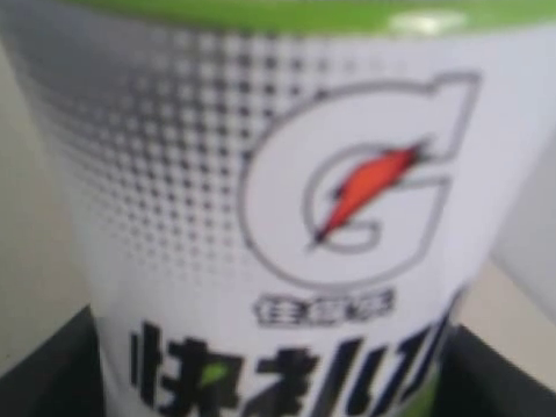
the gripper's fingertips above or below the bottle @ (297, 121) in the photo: below
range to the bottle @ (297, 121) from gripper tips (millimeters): 76
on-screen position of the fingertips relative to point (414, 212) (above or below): below
